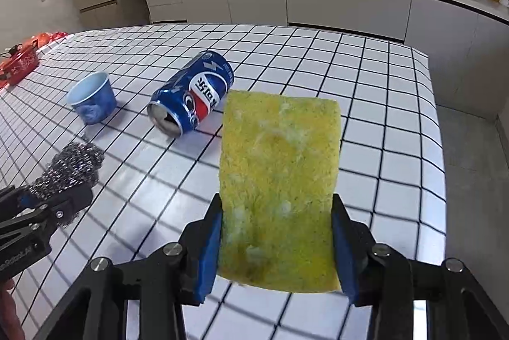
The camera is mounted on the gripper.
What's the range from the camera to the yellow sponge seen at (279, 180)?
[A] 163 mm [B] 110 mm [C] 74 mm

[B]

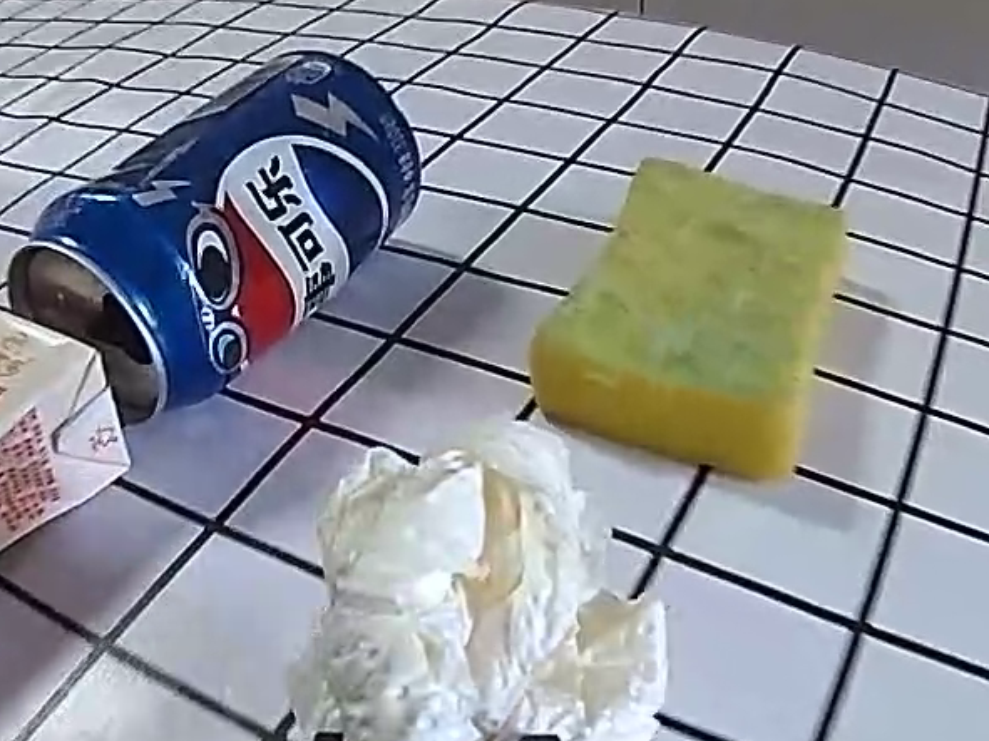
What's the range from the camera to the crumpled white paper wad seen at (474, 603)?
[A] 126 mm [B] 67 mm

[A]

